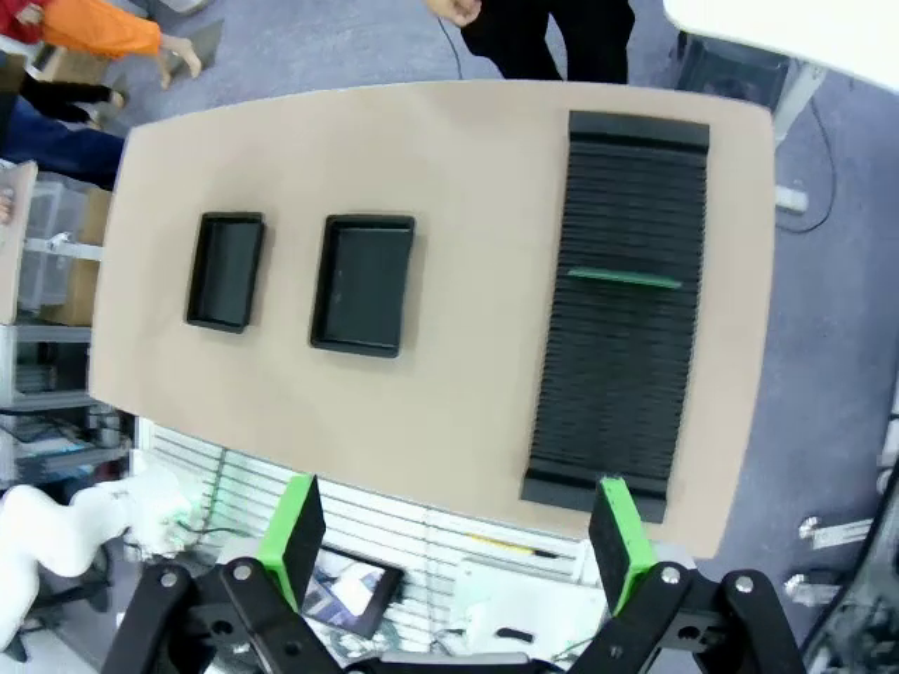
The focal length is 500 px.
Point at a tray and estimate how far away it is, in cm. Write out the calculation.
Position in the image: (363, 266)
Edges: (318, 278), (405, 288)
Apparent size = √((405 − 318)² + (288 − 278)²) = 88 px
Physical size ≈ 12.6 cm
Distance from the camera = focal length × physical size / apparent size = 500 × 12.6 / 88 = 71.6 cm
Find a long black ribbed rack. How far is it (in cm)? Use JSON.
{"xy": [622, 322], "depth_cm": 57.4}
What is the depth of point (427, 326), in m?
0.670
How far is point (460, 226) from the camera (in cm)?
65.6
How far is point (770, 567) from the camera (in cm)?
129.4
